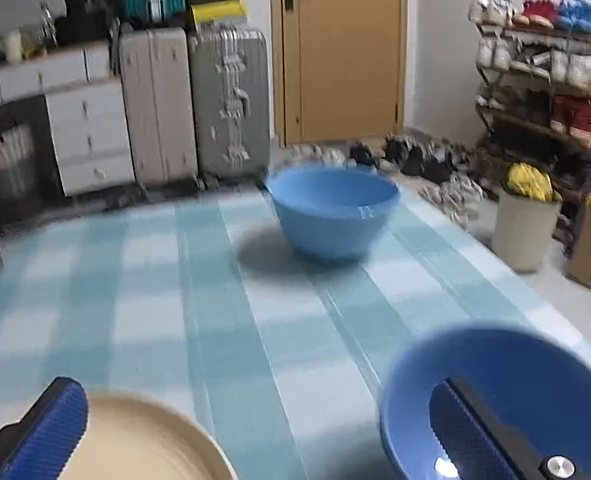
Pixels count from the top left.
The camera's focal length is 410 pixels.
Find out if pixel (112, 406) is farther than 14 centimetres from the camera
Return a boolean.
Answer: True
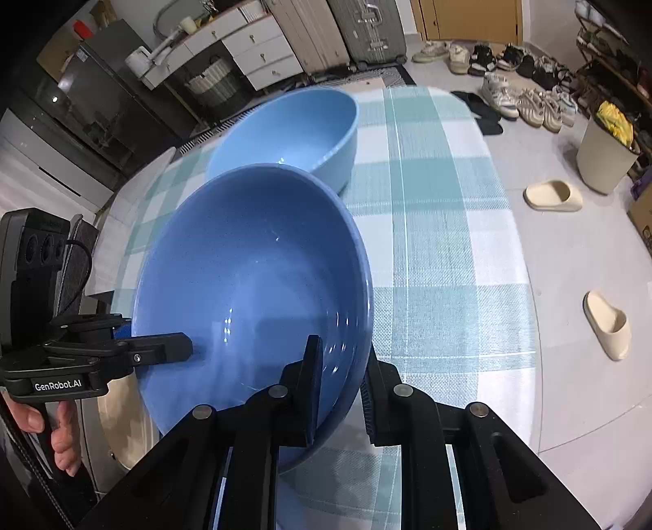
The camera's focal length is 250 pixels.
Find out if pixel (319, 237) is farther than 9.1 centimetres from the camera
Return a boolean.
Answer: True
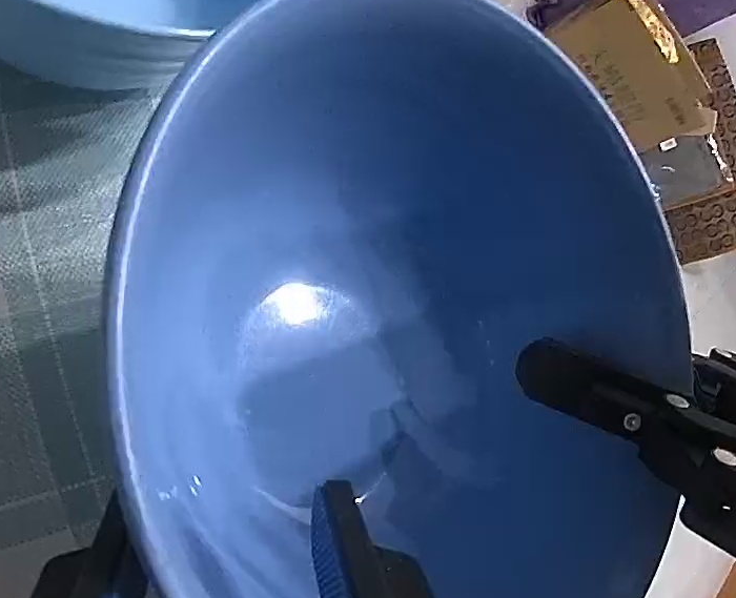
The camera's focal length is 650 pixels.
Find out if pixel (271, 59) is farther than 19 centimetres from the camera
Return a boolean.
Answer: False
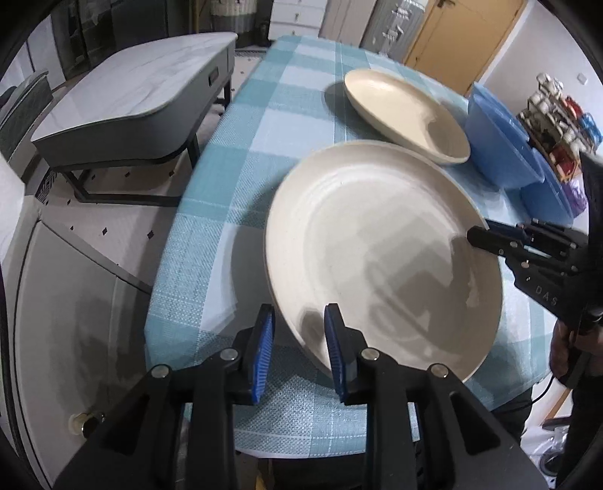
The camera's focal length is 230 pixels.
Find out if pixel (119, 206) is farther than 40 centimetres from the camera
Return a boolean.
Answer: True
